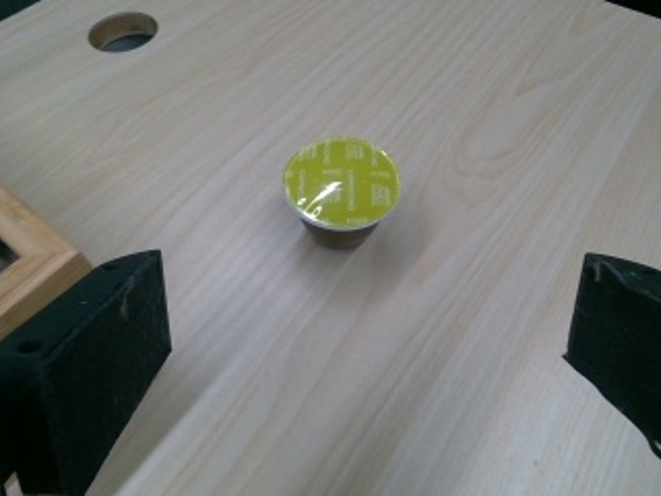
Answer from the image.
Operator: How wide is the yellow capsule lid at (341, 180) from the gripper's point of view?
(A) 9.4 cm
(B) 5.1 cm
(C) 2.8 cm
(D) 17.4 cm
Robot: (B) 5.1 cm
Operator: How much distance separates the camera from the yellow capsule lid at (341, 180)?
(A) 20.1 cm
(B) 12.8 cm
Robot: (A) 20.1 cm
